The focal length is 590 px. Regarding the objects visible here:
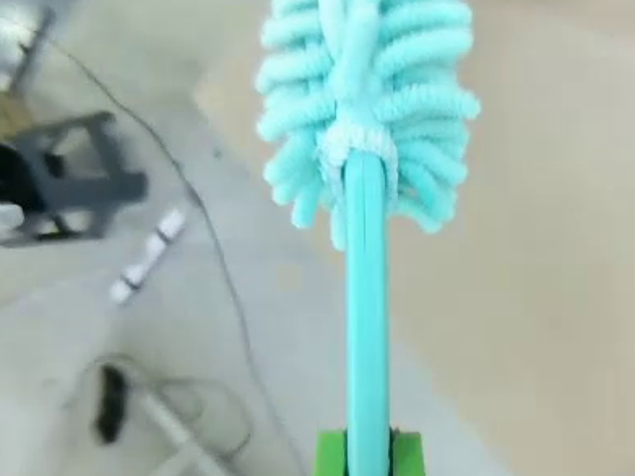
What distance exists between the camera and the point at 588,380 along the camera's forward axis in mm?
507

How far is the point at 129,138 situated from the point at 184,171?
243 mm

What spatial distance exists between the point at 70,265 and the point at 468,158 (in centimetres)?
180.7

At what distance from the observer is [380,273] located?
13.0cm

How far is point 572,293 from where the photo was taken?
0.500 metres

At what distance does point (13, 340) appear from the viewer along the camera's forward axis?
2.260 m

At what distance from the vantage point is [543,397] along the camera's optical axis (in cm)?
52.9

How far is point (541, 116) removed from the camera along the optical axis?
0.484 meters

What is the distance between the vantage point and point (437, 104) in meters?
0.139

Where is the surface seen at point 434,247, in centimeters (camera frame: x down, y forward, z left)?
(0.8, 54.7, -11.0)

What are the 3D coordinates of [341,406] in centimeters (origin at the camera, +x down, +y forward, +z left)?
(47.9, 162.9, -6.7)

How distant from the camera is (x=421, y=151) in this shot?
0.471 feet

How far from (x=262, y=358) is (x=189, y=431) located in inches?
17.43

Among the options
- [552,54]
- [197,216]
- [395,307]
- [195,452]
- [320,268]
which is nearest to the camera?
[552,54]

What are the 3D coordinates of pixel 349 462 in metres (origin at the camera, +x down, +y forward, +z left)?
(0.049, 0.122, -0.007)

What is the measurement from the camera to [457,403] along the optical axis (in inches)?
22.32

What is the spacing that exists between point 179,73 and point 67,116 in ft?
1.679

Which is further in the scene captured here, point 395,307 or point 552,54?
point 395,307

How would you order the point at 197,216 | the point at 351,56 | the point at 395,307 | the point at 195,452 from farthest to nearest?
the point at 195,452
the point at 197,216
the point at 395,307
the point at 351,56

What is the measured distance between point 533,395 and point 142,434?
5.912ft

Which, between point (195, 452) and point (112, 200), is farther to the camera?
point (195, 452)

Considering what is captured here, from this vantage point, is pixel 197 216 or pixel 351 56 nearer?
pixel 351 56

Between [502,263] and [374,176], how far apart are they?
0.422m
